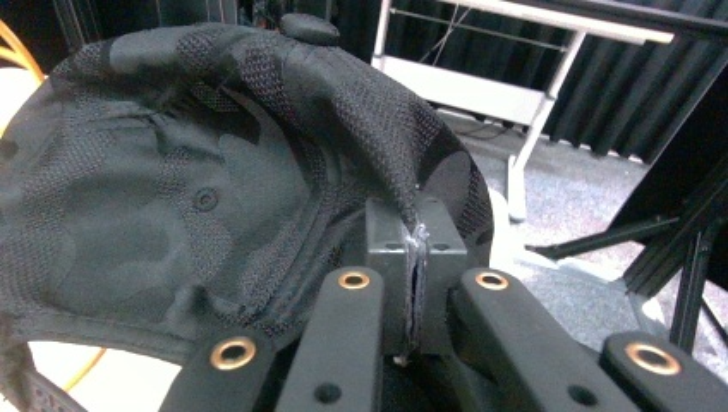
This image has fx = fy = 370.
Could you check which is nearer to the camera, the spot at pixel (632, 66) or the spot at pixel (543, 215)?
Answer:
Comparing the spot at pixel (632, 66) and the spot at pixel (543, 215), the smaller distance from the camera belongs to the spot at pixel (543, 215).
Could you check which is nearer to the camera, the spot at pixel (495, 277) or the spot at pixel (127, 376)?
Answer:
Comparing the spot at pixel (495, 277) and the spot at pixel (127, 376), the smaller distance from the camera belongs to the spot at pixel (495, 277).
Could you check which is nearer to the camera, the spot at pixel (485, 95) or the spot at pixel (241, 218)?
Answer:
Comparing the spot at pixel (485, 95) and the spot at pixel (241, 218), the smaller distance from the camera belongs to the spot at pixel (241, 218).
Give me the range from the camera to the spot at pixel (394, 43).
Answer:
From where the picture was taken, the spot at pixel (394, 43) is about 190 cm away.
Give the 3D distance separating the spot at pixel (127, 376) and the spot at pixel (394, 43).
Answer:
The distance of the spot at pixel (127, 376) from the spot at pixel (394, 43) is about 192 cm.
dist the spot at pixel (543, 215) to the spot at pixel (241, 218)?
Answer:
As the crow flies, the spot at pixel (543, 215) to the spot at pixel (241, 218) is 159 cm.
